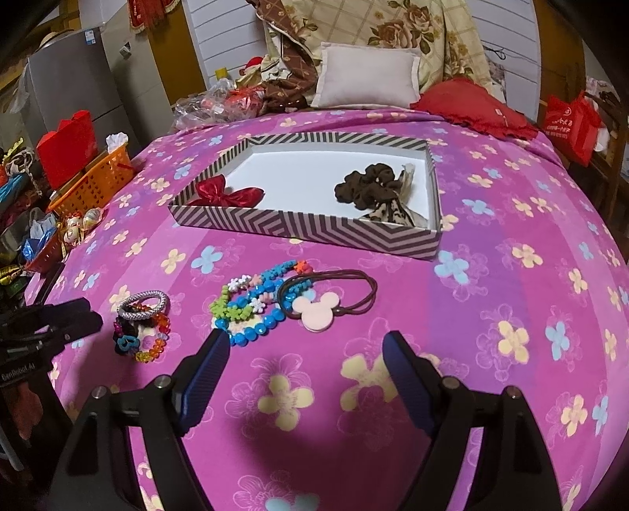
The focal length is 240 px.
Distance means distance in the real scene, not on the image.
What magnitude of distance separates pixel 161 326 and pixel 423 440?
0.761 ft

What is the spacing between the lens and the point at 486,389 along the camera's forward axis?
0.118m

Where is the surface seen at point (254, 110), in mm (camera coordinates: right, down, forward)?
(-195, -638, 801)

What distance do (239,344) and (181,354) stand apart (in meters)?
0.058

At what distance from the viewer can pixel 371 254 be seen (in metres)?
0.217

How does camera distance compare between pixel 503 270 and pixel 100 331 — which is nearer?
pixel 503 270

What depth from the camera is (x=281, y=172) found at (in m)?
0.351

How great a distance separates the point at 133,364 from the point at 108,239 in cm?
31.3

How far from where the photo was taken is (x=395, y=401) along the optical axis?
13.2 centimetres

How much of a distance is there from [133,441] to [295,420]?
149 mm

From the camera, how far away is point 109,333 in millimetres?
206

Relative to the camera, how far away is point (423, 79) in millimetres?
635

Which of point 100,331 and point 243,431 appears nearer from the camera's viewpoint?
point 243,431

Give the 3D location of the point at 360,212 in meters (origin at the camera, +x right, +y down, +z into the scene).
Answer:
(0.063, -0.063, 0.256)

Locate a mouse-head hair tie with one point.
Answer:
[319,311]

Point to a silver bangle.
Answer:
[144,305]

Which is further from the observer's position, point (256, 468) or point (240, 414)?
point (240, 414)

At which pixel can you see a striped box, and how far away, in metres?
(315, 230), 0.223 metres

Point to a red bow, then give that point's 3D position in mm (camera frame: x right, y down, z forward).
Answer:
(247, 197), at (-72, -92, 295)

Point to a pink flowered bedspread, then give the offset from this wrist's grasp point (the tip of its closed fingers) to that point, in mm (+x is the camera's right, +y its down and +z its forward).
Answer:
(491,236), offset (207, -73, 75)

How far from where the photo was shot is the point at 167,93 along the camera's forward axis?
1.047m

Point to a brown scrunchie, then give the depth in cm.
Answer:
(368, 189), 23.3 cm

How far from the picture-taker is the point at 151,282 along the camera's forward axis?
0.804 feet
